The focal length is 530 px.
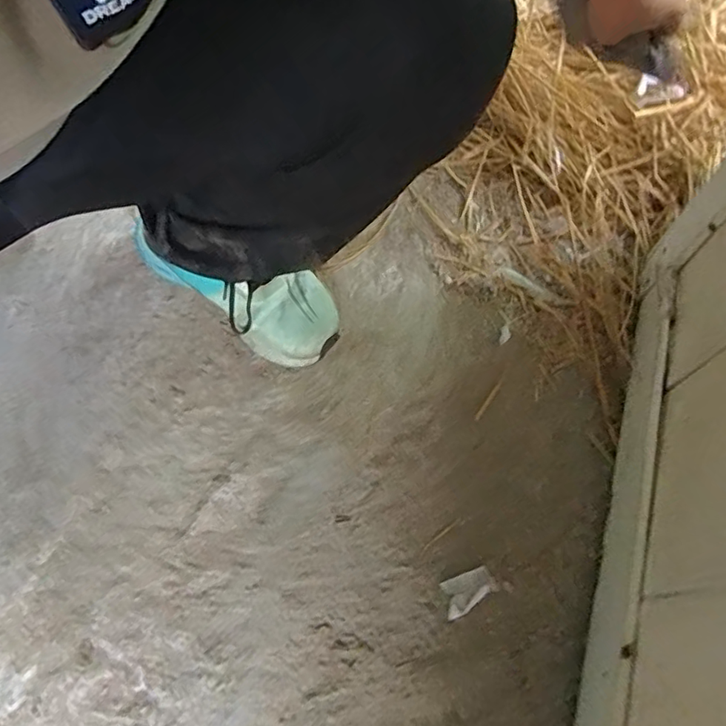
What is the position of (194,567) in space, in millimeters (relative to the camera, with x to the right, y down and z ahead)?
(-171, 208, 540)

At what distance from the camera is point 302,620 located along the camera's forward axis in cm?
51.4

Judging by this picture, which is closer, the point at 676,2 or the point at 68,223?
the point at 676,2

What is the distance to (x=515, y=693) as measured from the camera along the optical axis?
19.19 inches

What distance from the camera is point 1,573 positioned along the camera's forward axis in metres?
0.53

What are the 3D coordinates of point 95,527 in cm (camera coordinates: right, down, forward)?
(-28.0, 17.3, 55.7)

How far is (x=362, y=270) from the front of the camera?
0.71 m

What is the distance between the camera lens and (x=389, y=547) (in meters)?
0.55

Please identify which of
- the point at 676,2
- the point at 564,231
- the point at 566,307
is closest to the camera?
the point at 676,2

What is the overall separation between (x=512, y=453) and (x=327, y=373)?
0.23 meters

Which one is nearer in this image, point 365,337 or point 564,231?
point 365,337

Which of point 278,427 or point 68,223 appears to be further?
point 68,223

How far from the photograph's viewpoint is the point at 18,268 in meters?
0.69

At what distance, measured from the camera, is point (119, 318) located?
665 mm

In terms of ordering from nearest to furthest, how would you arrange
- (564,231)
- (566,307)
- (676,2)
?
1. (676,2)
2. (566,307)
3. (564,231)

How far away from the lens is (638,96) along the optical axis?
0.77 meters

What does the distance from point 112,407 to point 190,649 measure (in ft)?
0.91

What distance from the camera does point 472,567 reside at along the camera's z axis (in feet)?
1.76

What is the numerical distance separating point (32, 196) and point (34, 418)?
309mm

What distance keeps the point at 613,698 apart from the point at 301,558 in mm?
294

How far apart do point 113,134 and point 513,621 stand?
541 millimetres

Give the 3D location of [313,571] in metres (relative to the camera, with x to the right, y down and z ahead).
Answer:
(-0.050, 0.210, 0.535)

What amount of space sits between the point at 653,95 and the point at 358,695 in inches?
33.99
